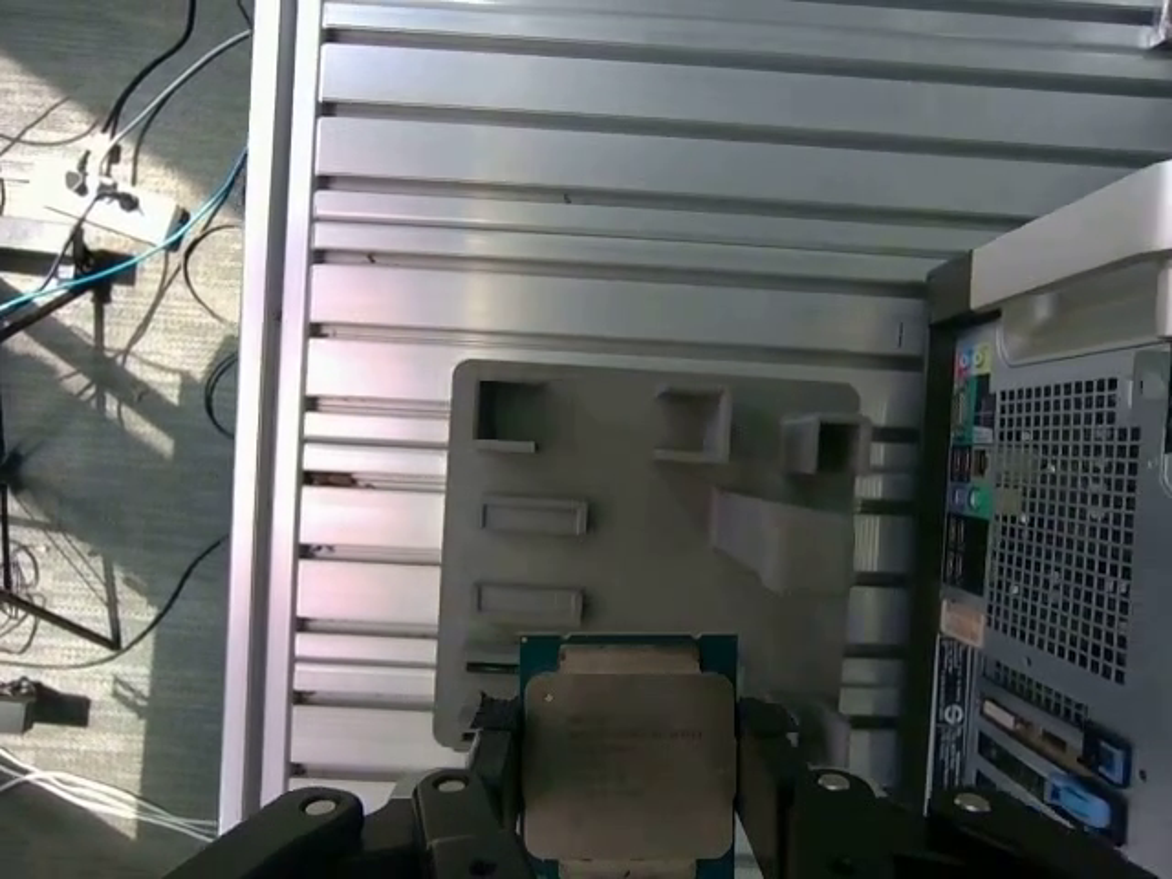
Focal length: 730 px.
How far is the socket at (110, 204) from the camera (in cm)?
122.7
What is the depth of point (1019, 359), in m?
0.322
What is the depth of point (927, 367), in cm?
37.8
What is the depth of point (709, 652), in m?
0.160
